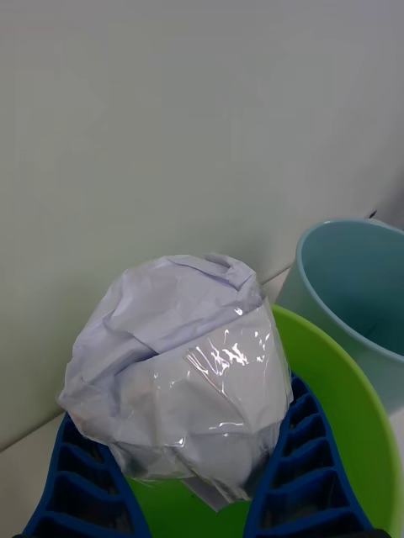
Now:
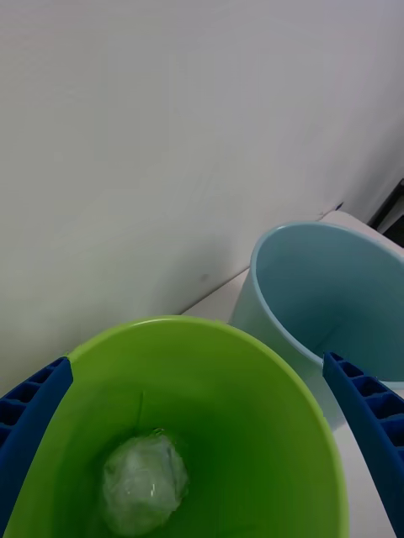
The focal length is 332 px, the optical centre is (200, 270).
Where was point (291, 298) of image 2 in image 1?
[332, 295]
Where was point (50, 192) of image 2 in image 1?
[120, 183]
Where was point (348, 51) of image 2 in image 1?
[388, 58]
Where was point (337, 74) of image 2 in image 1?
[376, 80]
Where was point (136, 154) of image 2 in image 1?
[194, 151]
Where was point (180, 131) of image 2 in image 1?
[232, 132]
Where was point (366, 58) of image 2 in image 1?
out of view
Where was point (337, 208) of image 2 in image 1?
[370, 216]
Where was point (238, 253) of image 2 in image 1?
[275, 255]
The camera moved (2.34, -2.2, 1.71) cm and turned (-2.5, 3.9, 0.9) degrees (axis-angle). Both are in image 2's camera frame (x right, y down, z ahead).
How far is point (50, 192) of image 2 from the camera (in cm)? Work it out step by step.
Same point in image 1: (120, 183)
Lens distortion: small
With the camera's turn undone = (120, 183) rotated by (2.5, -3.9, -0.9) degrees = (93, 167)
Parallax in x = 93 - 50 = 43 px
Pixels from centre = 93 - 200 = -107 px
Depth = (focal length * move right - pixels from centre * move ahead) / parallax = (332 * 2.34 - (-107) * 1.71) / 43 = (776.88 - (-182.97)) / 43 = 959.85 / 43 = 22.3 cm
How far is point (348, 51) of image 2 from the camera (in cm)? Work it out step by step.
Same point in image 1: (388, 58)
Lens distortion: small
With the camera's turn undone = (388, 58) rotated by (2.5, -3.9, -0.9) degrees = (361, 42)
Parallax in x = 361 - 348 = 13 px
Pixels from centre = 361 - 200 = 161 px
Depth = (focal length * move right - pixels from centre * move ahead) / parallax = (332 * 2.34 - 161 * 1.71) / 13 = (776.88 - 275.31) / 13 = 501.57 / 13 = 38.6 cm
